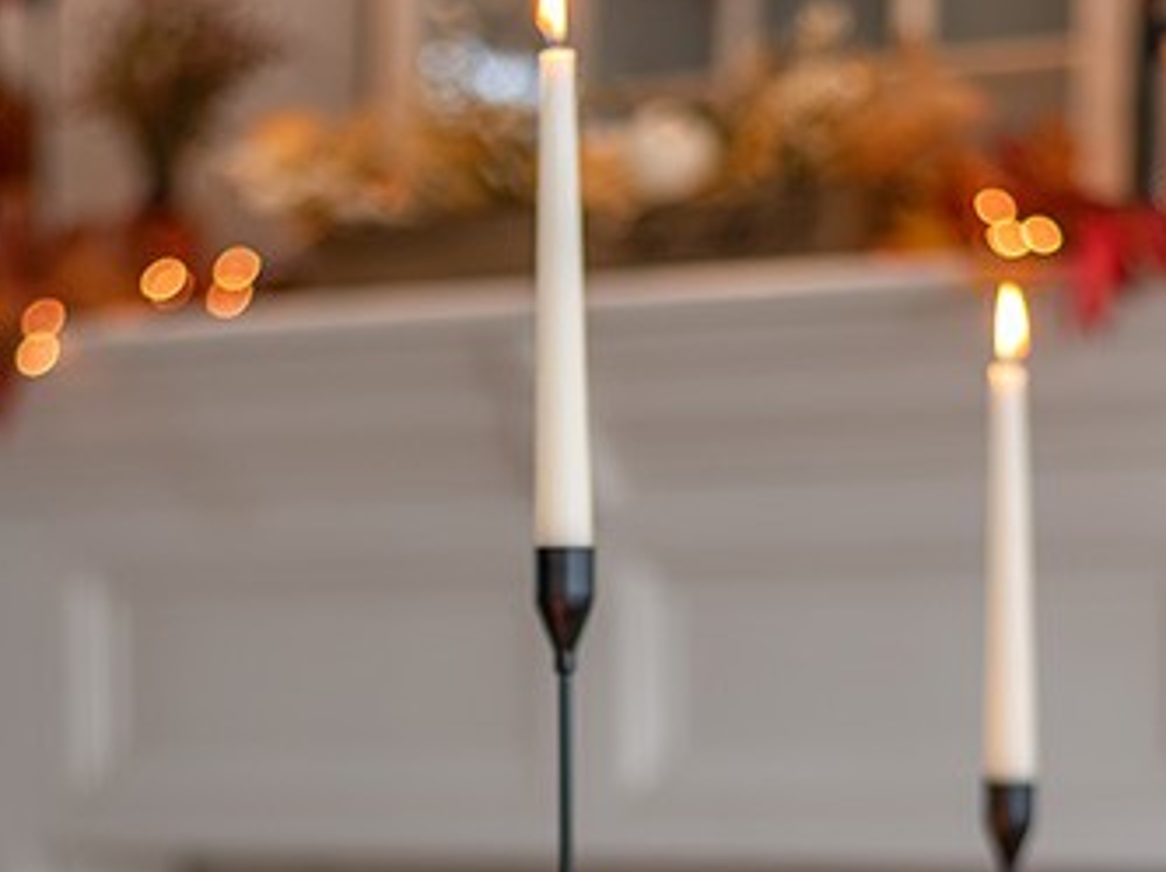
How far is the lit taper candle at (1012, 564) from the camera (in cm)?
254.7
